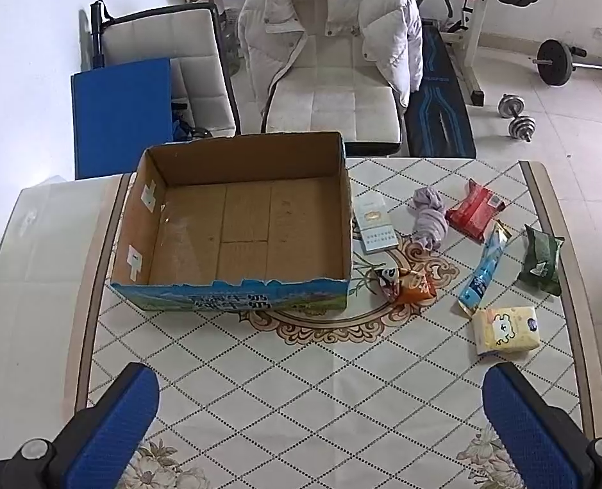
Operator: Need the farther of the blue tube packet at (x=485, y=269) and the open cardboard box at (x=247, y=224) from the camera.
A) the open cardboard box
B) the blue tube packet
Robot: A
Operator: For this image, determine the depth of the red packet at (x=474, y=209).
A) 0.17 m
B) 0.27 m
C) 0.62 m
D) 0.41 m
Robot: C
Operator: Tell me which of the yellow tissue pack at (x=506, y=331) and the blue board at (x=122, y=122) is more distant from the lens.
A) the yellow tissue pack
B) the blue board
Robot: B
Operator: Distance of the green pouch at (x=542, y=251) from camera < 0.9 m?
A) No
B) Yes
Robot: B
